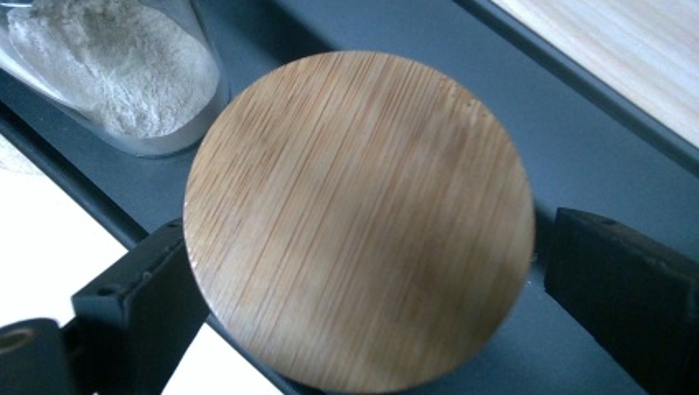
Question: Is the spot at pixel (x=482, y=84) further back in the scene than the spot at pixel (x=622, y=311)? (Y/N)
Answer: Y

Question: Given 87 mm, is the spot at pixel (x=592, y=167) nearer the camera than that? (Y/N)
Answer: N

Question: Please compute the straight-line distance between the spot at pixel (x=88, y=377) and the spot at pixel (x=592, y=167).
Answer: Roughly 200 mm

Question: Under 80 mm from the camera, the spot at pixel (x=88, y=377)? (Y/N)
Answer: Y

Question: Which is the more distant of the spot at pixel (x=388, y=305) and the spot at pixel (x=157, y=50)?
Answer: The spot at pixel (x=157, y=50)

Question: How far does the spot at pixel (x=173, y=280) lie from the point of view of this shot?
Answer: Roughly 71 mm

